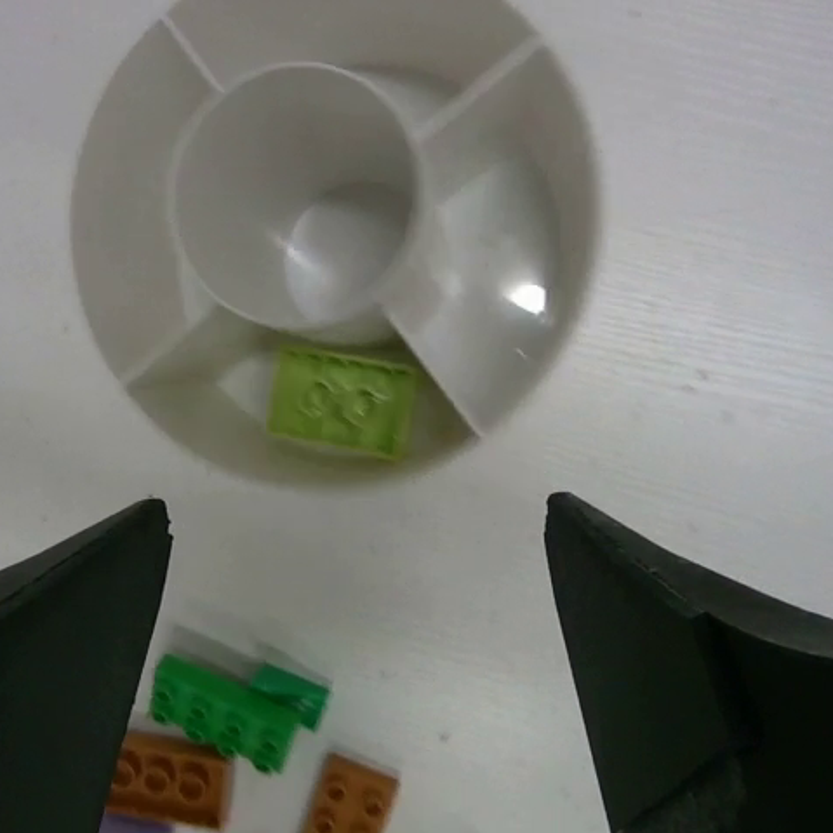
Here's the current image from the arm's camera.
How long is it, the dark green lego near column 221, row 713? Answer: 6.1 cm
